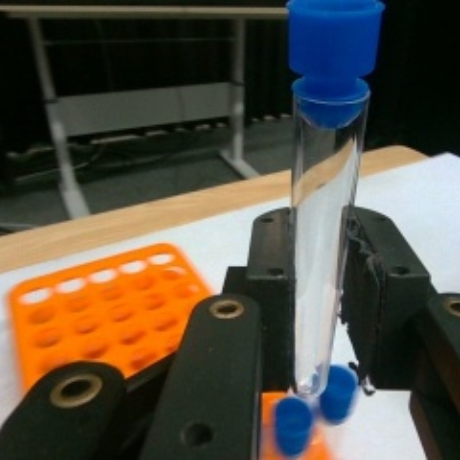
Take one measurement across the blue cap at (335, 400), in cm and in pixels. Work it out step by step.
Real size ≈ 2.0 cm
Opposite edges: (329, 420), (347, 369)
Size in pixels = √((347 − 329)² + (420 − 369)²) = 54 px
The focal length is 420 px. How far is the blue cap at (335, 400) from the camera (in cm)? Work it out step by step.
Distance = focal length × real size ÷ size in pixels = 420 × 2.0 ÷ 54 = 15.6 cm
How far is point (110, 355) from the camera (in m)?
0.248
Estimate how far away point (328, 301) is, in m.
0.090
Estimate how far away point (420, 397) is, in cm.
7.6
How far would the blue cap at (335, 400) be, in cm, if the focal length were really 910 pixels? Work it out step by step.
Distance = focal length × real size ÷ size in pixels = 910 × 2.0 ÷ 54 = 33.7 cm
